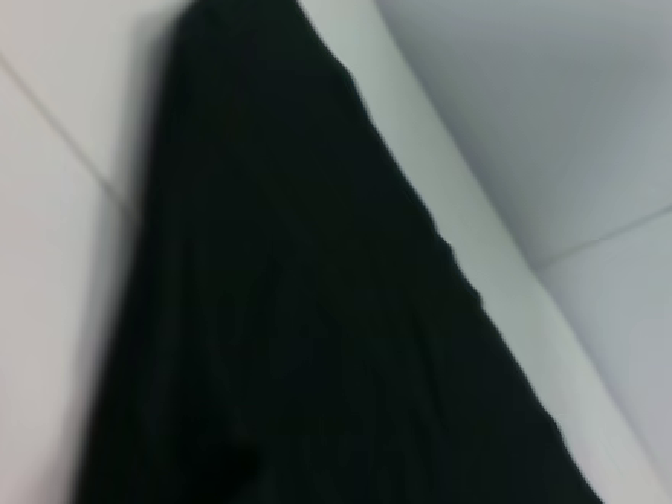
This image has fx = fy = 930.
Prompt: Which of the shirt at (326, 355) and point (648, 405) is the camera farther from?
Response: Point (648, 405)

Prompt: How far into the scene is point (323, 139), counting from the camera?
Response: 20.6 inches

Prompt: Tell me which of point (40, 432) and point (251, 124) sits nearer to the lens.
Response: Point (40, 432)

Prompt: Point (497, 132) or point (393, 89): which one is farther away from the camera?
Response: Point (497, 132)

